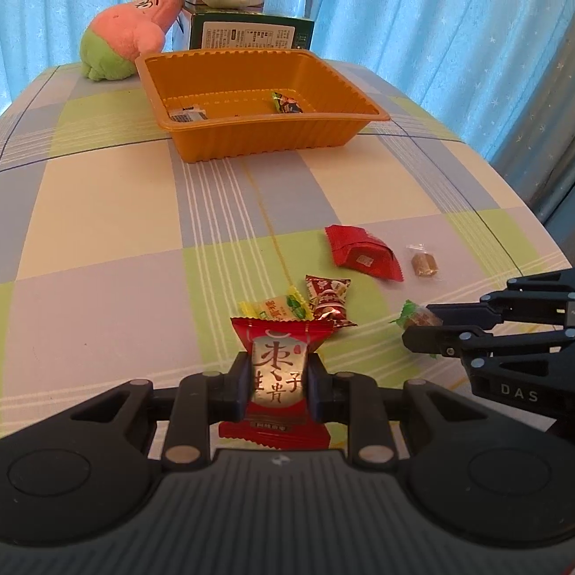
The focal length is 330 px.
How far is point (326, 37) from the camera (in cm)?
70.6
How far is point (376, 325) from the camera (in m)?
0.24
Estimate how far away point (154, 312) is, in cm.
21.4
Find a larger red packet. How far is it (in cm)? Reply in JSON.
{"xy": [355, 248], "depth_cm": 25.3}
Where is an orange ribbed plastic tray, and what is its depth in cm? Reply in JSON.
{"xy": [233, 84], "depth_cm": 41.4}
